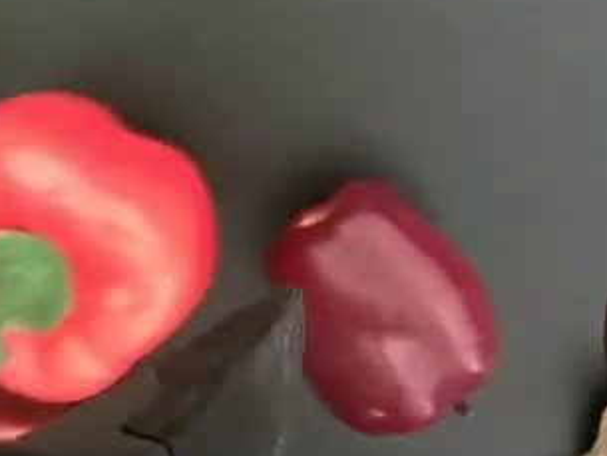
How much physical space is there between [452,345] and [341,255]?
0.045 metres

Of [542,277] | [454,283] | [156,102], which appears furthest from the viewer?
[542,277]

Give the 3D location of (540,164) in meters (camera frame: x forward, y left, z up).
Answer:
(0.237, -0.091, 0.025)

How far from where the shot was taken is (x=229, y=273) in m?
0.250

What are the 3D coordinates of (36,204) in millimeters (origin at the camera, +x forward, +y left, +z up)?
(167, 64, 6)

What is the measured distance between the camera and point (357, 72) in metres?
0.221

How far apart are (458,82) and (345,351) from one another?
0.102 m

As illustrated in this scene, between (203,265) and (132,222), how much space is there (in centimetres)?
2.4

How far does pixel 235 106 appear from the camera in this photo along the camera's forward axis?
0.224m

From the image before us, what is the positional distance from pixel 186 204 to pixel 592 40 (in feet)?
0.504

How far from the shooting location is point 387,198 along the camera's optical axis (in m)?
0.206

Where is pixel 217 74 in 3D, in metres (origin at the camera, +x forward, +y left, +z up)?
(0.220, 0.028, 0.051)

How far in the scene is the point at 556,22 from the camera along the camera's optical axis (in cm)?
21.5

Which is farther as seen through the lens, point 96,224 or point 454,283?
point 454,283

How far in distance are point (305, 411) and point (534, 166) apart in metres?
0.140

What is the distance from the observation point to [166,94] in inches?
8.72

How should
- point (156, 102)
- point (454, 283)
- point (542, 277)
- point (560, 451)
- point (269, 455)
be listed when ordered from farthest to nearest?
point (560, 451) → point (542, 277) → point (156, 102) → point (454, 283) → point (269, 455)

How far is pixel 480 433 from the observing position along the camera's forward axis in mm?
289

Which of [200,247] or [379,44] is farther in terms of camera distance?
[379,44]

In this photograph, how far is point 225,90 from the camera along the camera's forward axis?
22.2 cm

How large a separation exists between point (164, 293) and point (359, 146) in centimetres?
9.2

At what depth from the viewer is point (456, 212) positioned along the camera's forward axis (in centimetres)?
24.4

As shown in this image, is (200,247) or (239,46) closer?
(200,247)
